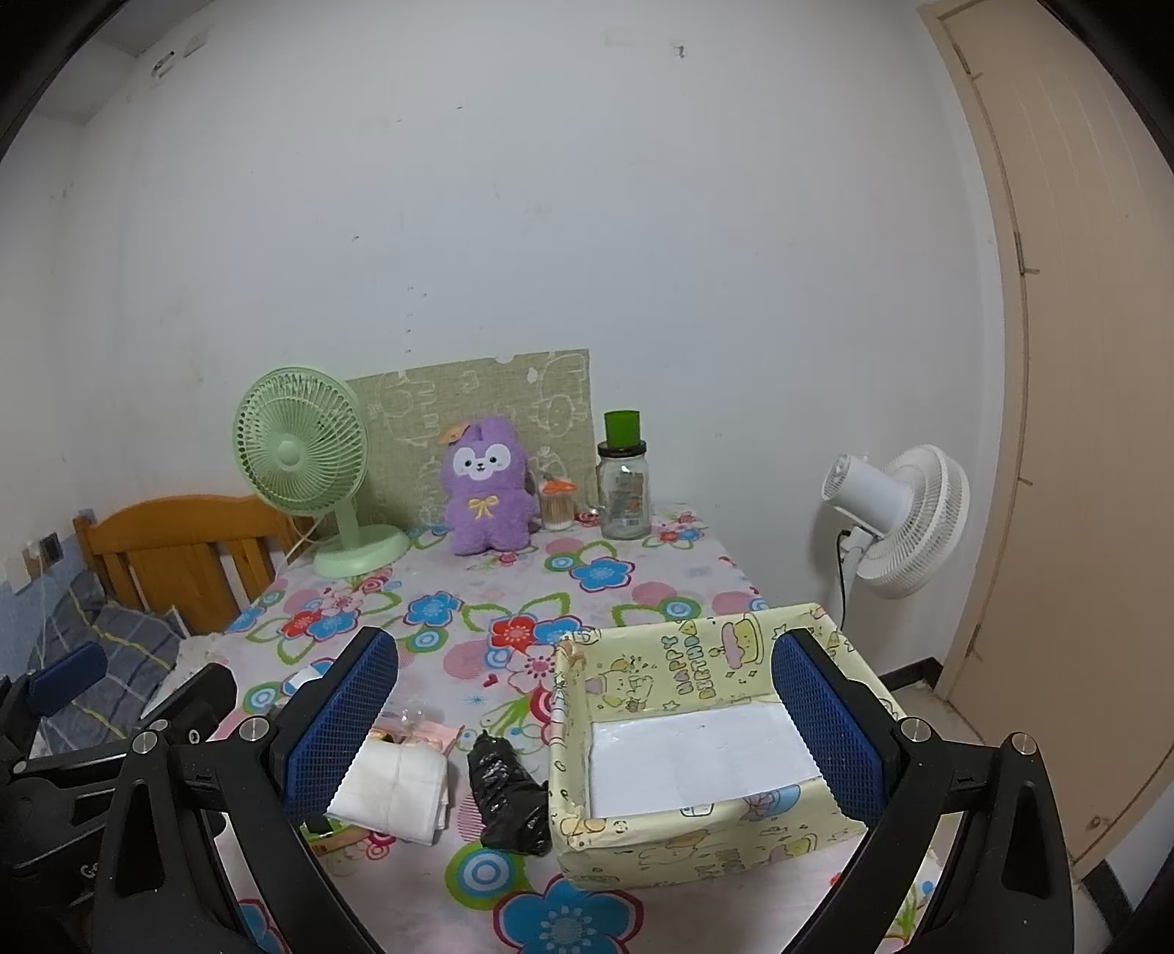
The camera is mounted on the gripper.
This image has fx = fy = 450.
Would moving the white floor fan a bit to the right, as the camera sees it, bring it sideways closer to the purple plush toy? No.
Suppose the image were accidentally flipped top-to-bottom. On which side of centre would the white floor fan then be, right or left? Right.
